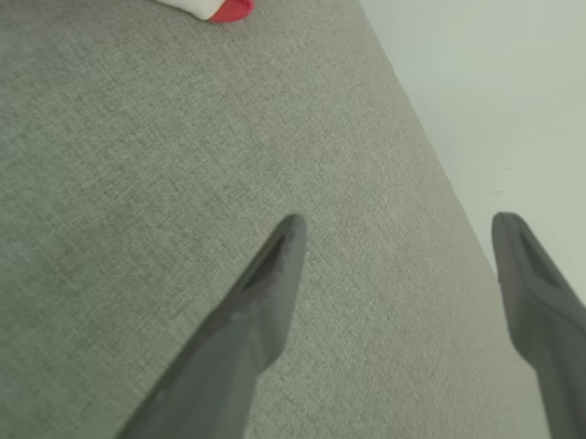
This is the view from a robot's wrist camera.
Between the spot at (2, 342) and the spot at (388, 419), the object deeper in the scene is the spot at (388, 419).
Measured in 3D, the distance from the spot at (388, 419) to the spot at (404, 311) is 6.6 centimeters.
In camera coordinates, the spot at (500, 198) has a depth of 63.0 centimeters.
From the viewpoint of this photo, the spot at (404, 311) is 27.8 centimeters away.
The distance from the camera to the spot at (109, 28) comes out to 18.1 centimeters.
When the spot at (80, 361) and the spot at (315, 6) are compared by distance to the camera, the closer is the spot at (80, 361).
The segment joining the spot at (315, 6) and the spot at (109, 28) has a length of 17.1 centimeters.
